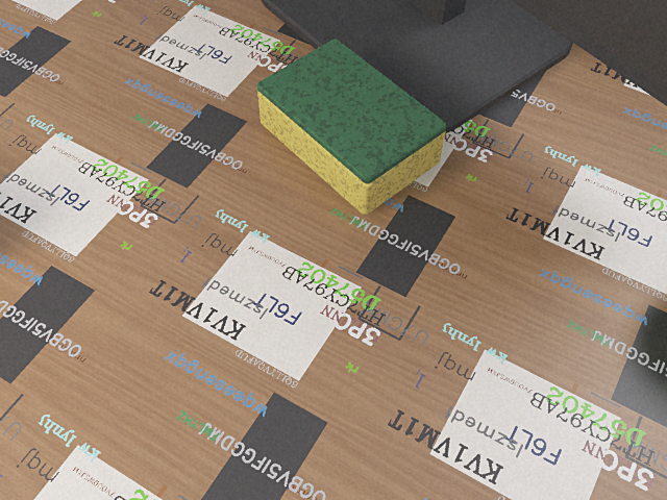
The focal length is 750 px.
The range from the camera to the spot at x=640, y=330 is 452 millimeters.
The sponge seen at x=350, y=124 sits 491 millimeters from the camera.
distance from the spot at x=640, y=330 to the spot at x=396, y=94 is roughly 217 millimeters
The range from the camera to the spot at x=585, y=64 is 584 millimeters.
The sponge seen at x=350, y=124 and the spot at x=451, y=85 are 106 millimeters apart.
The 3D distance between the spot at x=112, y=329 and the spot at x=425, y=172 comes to 231 millimeters.
